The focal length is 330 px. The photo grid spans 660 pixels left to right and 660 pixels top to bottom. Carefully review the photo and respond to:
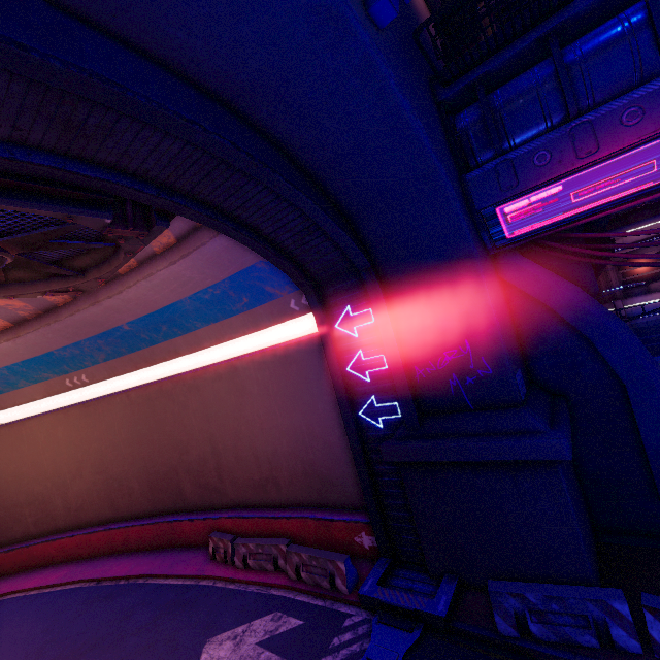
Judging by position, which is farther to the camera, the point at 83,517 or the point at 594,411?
the point at 83,517

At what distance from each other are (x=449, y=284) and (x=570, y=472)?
18.5 feet

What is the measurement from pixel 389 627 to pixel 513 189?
11.1 m

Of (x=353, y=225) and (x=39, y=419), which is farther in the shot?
(x=39, y=419)

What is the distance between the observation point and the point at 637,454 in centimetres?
862

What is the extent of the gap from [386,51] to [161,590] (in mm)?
17765

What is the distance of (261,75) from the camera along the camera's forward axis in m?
5.54

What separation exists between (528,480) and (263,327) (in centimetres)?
931

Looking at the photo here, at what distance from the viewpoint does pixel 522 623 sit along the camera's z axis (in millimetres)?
7094

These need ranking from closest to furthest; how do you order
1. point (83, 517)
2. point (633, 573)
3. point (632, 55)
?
1. point (632, 55)
2. point (633, 573)
3. point (83, 517)

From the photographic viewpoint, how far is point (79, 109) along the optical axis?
4.87 meters

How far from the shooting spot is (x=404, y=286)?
358 inches

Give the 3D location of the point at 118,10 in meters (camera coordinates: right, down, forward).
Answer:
(-2.71, -4.08, 4.22)

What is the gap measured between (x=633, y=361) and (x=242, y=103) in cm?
1058

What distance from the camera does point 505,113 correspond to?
25.8ft

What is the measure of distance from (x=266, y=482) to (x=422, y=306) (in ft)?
32.1

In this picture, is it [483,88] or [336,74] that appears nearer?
[336,74]

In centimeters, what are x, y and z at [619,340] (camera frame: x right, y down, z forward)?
(727, 27, 830)

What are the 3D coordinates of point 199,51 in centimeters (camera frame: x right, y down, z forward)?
(-196, -420, 496)

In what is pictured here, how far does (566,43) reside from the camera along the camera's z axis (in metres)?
7.69

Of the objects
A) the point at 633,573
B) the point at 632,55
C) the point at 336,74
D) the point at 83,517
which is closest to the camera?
the point at 336,74

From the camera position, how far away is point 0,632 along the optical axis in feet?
41.4

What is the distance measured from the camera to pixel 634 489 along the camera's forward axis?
28.7ft
